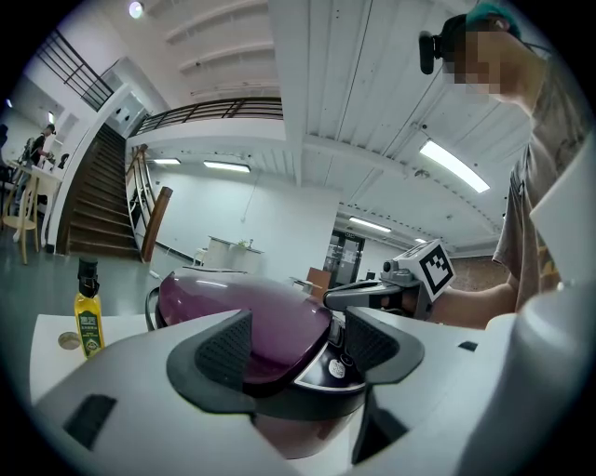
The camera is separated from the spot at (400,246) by 17 feet.
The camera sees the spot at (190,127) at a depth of 6 feet.
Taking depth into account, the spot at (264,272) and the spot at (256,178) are 7 feet apart.
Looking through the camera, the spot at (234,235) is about 10 feet away.
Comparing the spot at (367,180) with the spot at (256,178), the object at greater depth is the spot at (256,178).
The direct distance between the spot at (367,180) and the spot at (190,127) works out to 12 feet.
